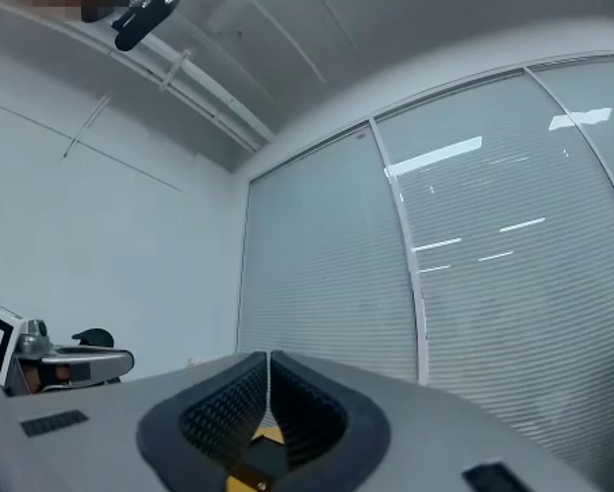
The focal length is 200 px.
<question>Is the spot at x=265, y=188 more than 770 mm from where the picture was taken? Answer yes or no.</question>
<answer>yes</answer>
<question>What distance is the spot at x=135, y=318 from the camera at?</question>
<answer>~916 mm</answer>
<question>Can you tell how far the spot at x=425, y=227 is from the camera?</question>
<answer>~895 mm</answer>
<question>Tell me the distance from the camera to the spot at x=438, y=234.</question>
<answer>~853 mm</answer>
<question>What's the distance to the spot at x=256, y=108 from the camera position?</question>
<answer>~2130 mm</answer>
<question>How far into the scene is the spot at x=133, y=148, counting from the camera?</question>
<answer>~1128 mm</answer>
